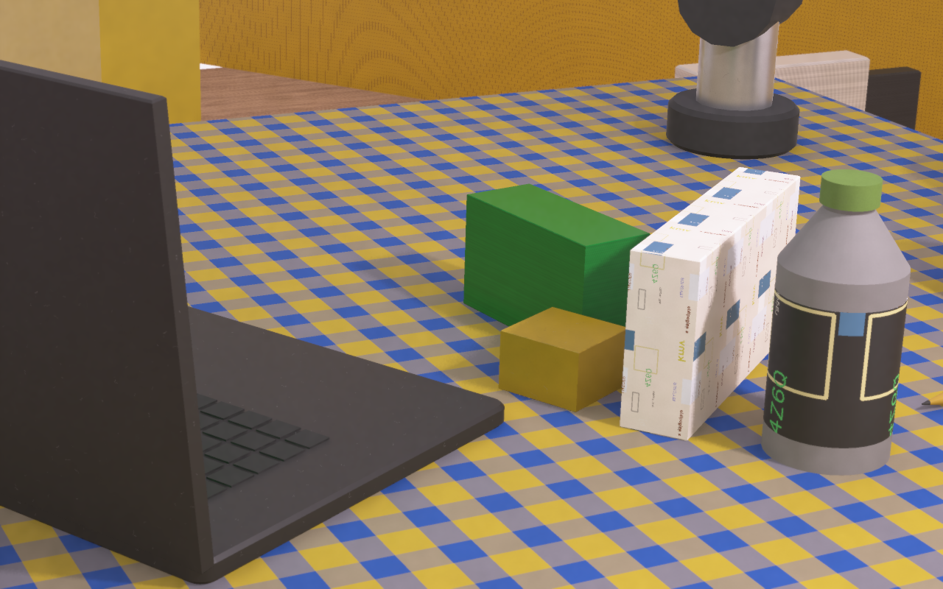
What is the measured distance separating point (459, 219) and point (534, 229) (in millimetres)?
244

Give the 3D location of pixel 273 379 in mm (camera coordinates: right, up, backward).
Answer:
(-107, -46, -1039)

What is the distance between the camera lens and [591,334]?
3.456 feet

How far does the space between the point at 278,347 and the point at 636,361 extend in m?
0.210

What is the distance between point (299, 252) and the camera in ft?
4.200

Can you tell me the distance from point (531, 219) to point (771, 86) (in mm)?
484

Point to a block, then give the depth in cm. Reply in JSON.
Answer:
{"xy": [544, 256], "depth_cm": 111.7}

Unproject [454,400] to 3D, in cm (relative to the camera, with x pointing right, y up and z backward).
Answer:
(-0.9, -5.6, -102.0)

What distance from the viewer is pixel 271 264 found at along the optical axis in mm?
1256

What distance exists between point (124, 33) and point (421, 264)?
848 mm

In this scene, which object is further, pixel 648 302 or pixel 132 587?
pixel 648 302

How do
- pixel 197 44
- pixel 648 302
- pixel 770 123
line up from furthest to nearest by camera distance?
pixel 197 44 → pixel 770 123 → pixel 648 302

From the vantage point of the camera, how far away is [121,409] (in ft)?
2.718

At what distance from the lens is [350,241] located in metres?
1.306

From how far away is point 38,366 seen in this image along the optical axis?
33.56 inches

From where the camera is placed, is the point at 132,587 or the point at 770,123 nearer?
the point at 132,587

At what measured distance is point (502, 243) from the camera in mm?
1150

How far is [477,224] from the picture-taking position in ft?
3.835
